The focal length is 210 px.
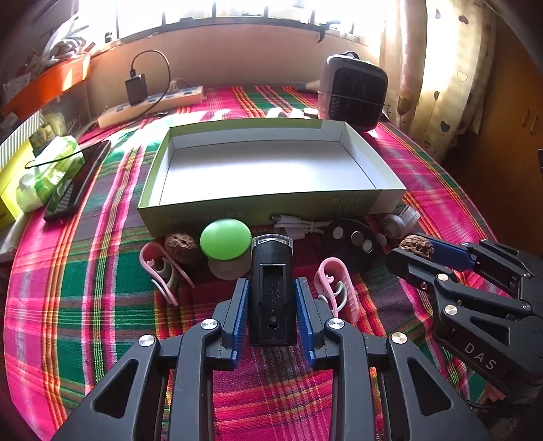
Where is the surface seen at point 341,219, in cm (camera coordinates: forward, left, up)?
(15.9, -5.6, 0.9)

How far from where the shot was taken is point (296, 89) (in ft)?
1.532

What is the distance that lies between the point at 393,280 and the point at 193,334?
15.7cm

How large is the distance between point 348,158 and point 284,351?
9.47 inches

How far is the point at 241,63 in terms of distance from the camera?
434mm

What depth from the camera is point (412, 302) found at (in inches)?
5.48

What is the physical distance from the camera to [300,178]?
21.8 cm

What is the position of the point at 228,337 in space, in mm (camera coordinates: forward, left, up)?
(72, 17, -41)

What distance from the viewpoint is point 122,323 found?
112 mm

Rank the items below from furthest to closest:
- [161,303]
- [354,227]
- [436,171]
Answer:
[436,171] → [354,227] → [161,303]

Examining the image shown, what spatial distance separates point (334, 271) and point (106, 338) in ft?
0.582

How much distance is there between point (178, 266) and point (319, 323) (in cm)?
9.7

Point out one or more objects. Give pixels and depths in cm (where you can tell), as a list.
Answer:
- green-capped jar (226, 248): 12.6 cm
- white cable (299, 224)
- empty green-and-white box (265, 204): 15.4 cm
- black disc (353, 243): 14.6 cm
- phone (78, 180)

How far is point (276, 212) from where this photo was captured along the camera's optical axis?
0.538 feet

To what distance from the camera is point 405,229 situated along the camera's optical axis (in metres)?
0.164

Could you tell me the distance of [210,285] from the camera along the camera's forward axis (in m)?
0.140

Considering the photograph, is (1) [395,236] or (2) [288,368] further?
(1) [395,236]

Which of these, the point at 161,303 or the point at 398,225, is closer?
the point at 161,303
